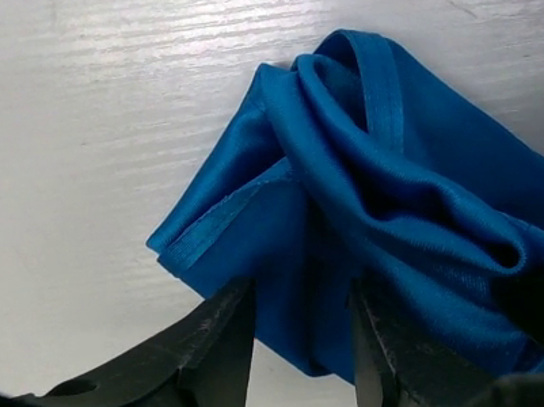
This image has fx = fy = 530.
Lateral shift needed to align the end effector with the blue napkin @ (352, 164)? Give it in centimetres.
Right by 1.3 cm.

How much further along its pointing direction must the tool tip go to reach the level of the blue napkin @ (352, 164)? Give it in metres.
0.008 m.

